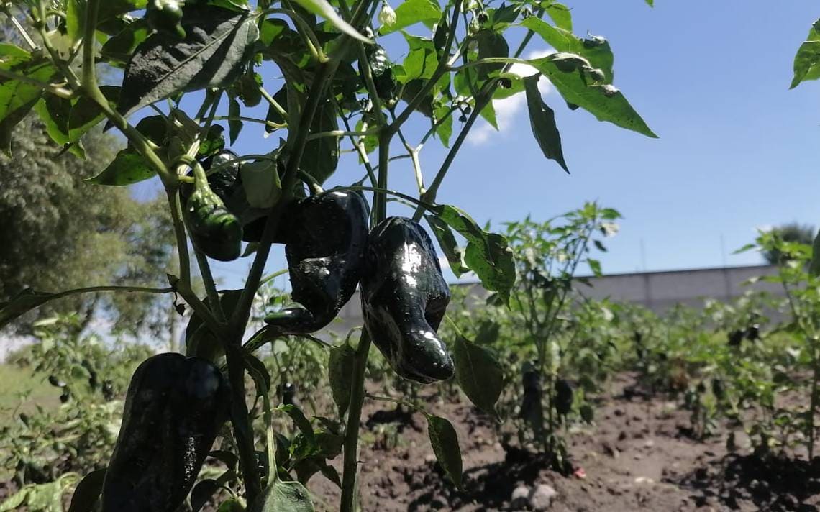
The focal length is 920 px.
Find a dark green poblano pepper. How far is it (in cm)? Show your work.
Position in the image: (406, 299)
Opposite edges: (391, 217), (421, 381)
Apparent span = sqrt((421 - 391)**2 + (381 - 217)**2) = 167 px
Real span ~ 10.7 cm
Depth = focal length * real span / apparent span = 920 * 10.7 / 167 = 58.9 cm
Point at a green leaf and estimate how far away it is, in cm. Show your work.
Position in the image: (591, 94)
Opposite edges: (532, 60), (657, 136)
Apparent span = sqrt((657 - 532)**2 + (136 - 60)**2) = 146 px
Real span ~ 10.0 cm
Depth = focal length * real span / apparent span = 920 * 10.0 / 146 = 63.0 cm
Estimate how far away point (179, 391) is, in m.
0.569
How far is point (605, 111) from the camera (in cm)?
63.0
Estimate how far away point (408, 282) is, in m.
0.591
